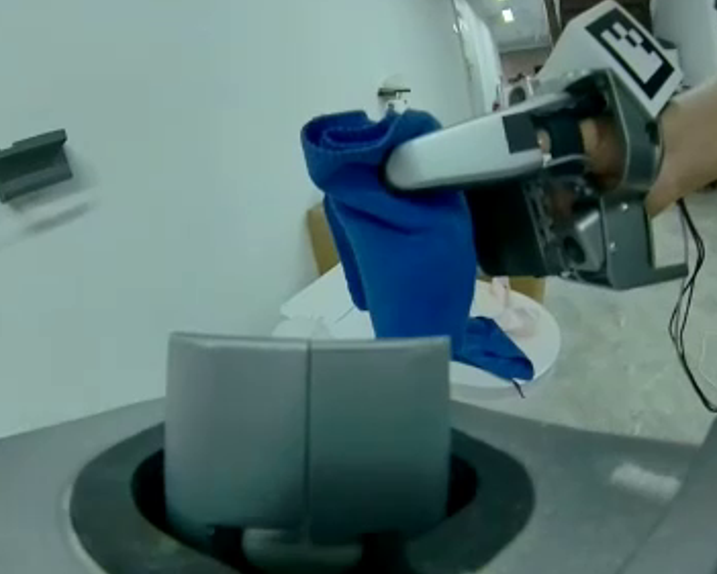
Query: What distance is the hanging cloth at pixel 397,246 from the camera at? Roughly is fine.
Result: 16 centimetres.
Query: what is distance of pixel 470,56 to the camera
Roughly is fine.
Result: 342 centimetres.
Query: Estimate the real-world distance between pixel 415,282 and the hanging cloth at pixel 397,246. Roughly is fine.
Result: 2 centimetres.
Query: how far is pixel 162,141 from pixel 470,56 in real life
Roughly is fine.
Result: 438 centimetres.
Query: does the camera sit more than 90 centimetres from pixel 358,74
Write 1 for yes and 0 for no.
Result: 1
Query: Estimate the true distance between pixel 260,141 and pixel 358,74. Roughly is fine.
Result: 83 centimetres.
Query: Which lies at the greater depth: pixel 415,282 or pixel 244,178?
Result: Pixel 244,178.
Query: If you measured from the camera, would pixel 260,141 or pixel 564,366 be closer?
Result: Pixel 260,141.
